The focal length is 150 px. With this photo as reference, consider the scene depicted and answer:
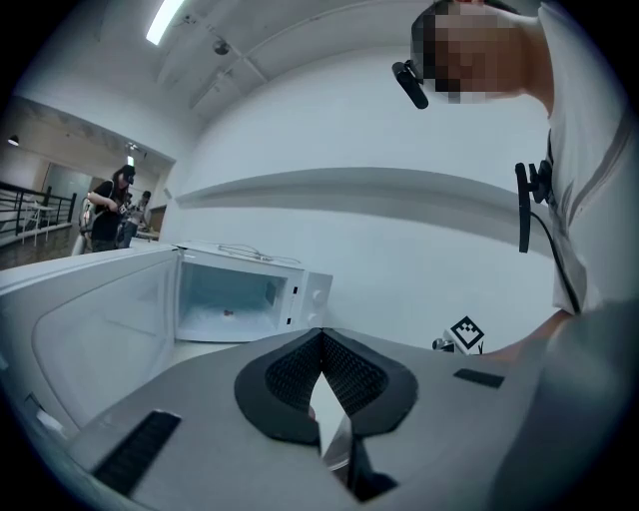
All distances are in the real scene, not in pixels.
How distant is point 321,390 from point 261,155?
123.2cm

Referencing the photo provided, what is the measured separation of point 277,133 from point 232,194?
27.77 inches

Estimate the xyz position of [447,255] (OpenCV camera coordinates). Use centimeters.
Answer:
(55.0, -0.4, 54.0)

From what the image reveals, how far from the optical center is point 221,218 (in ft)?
4.14

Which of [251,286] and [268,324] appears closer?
[268,324]

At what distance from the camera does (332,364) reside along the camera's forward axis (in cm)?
8.7

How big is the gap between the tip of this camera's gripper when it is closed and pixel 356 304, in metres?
0.62

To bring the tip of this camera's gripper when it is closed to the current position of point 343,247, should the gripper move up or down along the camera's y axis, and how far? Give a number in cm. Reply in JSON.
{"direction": "up", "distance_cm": 9.7}

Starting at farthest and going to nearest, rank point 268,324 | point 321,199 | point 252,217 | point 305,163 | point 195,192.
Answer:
1. point 195,192
2. point 252,217
3. point 321,199
4. point 305,163
5. point 268,324

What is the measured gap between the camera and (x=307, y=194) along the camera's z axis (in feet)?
2.85

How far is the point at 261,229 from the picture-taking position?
3.286ft

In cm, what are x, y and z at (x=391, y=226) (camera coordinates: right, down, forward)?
(33.0, -13.9, 65.5)

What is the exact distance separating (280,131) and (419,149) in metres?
0.88

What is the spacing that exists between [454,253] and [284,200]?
3.239ft

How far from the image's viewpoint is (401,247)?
62.8cm

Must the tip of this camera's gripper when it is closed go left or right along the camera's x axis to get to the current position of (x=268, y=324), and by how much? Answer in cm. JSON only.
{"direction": "left", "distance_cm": 18.2}

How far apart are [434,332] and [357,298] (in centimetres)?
38.2

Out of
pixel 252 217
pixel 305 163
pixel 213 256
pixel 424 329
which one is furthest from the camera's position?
pixel 252 217

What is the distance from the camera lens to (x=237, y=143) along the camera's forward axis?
3.544ft

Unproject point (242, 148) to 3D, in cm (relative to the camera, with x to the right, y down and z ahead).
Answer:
(-65.5, -90.0, 101.6)

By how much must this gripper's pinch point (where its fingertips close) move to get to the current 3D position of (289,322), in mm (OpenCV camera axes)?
(-108, 160, 339)

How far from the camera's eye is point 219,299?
1.672 ft

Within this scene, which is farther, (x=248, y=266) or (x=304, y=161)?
(x=304, y=161)

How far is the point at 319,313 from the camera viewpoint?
18.48 inches

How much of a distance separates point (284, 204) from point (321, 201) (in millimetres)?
273

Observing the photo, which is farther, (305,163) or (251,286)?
(305,163)

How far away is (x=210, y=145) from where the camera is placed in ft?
4.72
